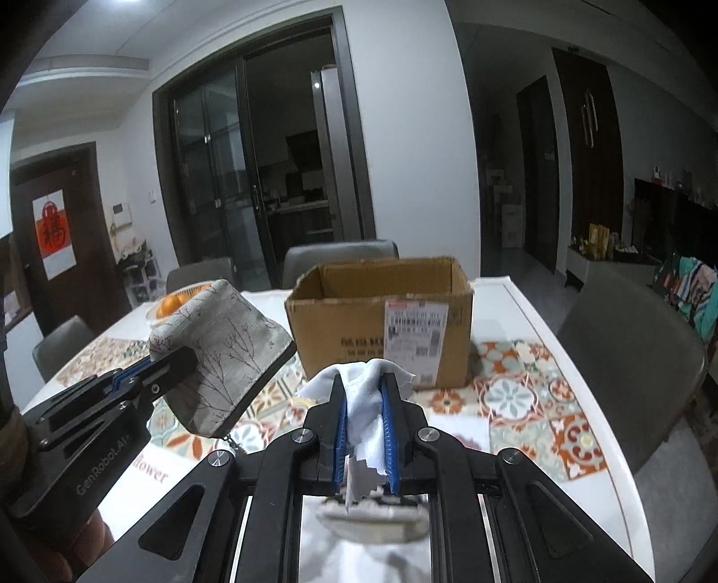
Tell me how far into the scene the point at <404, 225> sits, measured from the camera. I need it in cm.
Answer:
144.8
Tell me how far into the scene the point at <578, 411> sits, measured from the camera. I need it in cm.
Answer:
27.1
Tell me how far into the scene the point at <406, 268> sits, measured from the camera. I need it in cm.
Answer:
43.8
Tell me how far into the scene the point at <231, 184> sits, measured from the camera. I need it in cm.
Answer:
158.5
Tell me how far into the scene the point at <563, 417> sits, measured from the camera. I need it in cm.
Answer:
27.2
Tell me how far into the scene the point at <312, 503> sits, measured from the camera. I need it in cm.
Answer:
23.6
